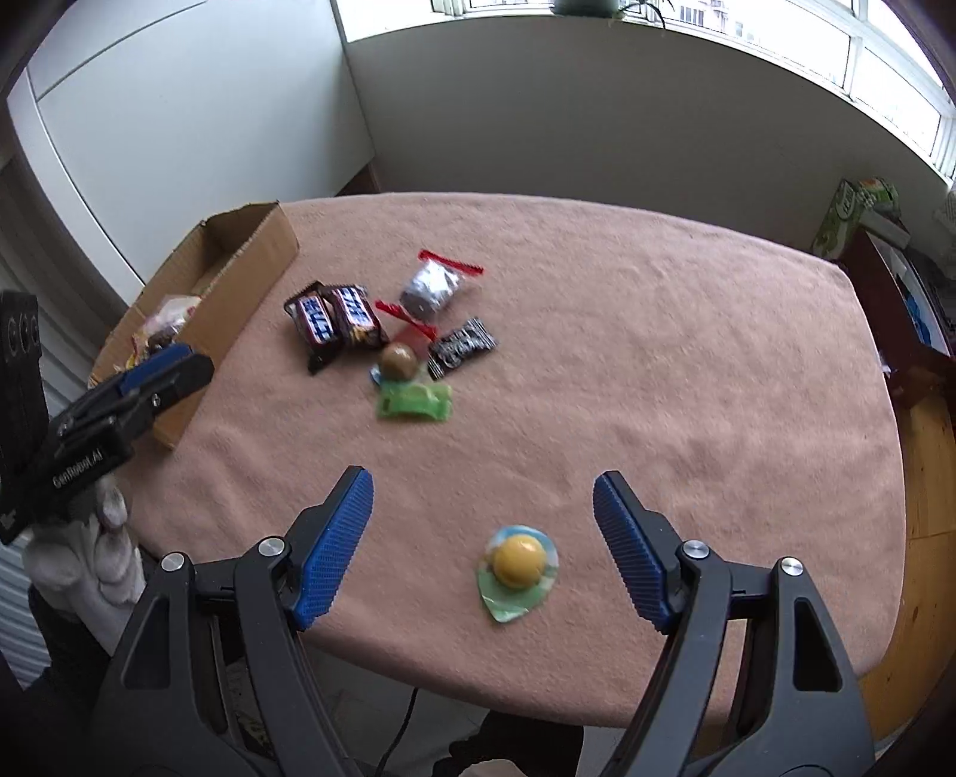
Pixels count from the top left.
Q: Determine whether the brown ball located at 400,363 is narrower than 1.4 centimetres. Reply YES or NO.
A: NO
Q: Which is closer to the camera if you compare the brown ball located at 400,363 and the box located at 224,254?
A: brown ball
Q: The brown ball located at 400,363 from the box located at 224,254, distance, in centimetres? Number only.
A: 35.5
